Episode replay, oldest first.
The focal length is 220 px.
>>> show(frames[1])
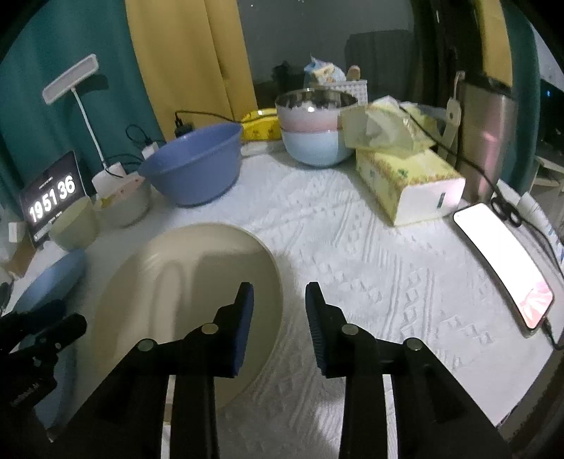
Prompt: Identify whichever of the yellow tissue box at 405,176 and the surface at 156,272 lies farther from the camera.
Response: the surface at 156,272

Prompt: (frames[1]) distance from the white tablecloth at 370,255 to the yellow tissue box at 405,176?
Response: 8.0 cm

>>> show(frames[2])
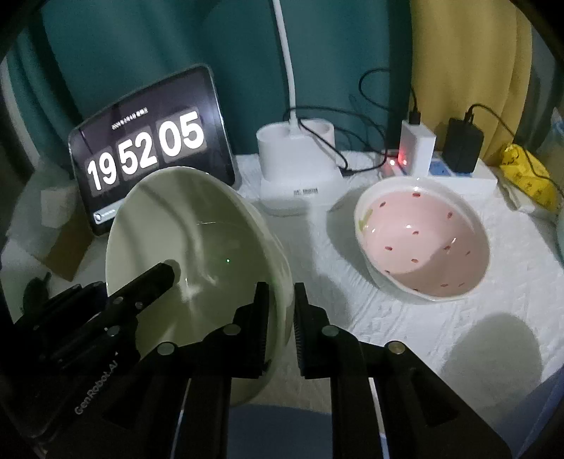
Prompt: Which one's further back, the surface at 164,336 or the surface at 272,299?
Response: the surface at 164,336

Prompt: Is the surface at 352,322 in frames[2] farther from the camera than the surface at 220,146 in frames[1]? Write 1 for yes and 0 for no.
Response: 0

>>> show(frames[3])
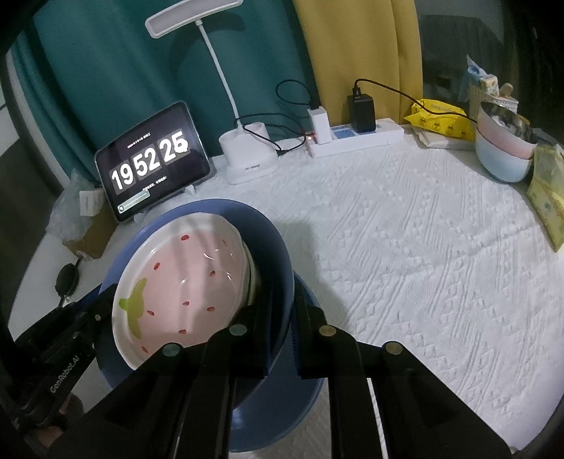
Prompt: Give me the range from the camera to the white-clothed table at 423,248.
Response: 20.1 cm

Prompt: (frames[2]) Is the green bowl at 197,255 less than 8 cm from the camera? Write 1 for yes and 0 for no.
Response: 0

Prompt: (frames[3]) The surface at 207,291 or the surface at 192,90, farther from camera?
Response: the surface at 192,90

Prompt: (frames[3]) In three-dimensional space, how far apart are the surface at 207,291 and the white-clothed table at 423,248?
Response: 22.5 cm

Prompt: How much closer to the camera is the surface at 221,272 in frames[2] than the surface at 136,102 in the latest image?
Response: 20.2 cm

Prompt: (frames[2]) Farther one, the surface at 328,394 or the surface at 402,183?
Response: the surface at 402,183

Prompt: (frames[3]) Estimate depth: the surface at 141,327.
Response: 13.4 cm

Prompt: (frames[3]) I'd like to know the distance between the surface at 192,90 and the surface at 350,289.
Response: 44.1 cm

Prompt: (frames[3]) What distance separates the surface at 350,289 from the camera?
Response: 20.0 cm

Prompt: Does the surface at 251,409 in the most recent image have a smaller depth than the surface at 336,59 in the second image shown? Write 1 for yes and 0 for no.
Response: 1

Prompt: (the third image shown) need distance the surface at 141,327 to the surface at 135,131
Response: 40.8 cm

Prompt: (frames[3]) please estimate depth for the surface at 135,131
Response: 35.1 cm

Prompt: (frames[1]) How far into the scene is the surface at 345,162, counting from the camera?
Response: 31.5 cm

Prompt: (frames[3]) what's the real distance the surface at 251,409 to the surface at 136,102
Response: 56.8 cm

